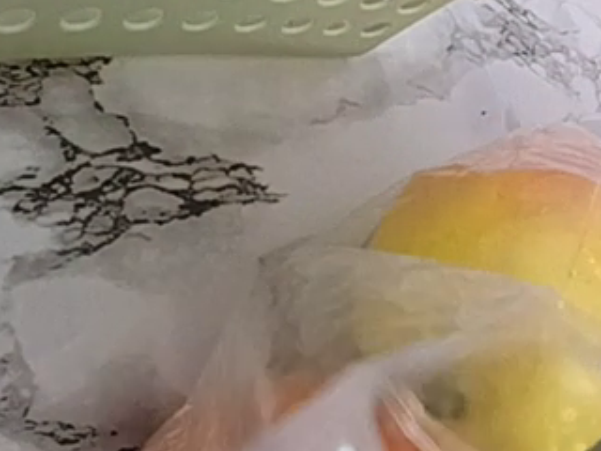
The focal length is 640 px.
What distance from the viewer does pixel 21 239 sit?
0.412ft

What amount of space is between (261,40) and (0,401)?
4.37 inches

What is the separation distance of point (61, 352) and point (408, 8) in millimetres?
127

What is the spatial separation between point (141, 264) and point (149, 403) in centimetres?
3.2

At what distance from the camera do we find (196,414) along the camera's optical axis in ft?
0.444

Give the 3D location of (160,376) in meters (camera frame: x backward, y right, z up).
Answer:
(-0.136, -0.031, -0.034)

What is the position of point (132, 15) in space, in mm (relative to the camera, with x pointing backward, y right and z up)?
(-129, -36, 46)

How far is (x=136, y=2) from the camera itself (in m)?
0.122

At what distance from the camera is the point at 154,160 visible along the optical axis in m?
0.151

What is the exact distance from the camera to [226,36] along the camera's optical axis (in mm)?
155

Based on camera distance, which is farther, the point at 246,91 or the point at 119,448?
the point at 246,91

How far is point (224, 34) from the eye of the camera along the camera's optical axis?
0.502ft

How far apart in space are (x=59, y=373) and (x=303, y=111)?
0.102 meters

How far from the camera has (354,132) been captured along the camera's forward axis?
0.195m

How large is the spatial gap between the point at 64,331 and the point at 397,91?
0.454 feet

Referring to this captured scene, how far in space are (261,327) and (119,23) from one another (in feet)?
0.252

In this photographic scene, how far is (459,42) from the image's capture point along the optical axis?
24.8 centimetres

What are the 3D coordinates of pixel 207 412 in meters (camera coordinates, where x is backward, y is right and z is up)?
(-0.135, -0.020, -0.041)

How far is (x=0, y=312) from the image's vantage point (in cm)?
11.9
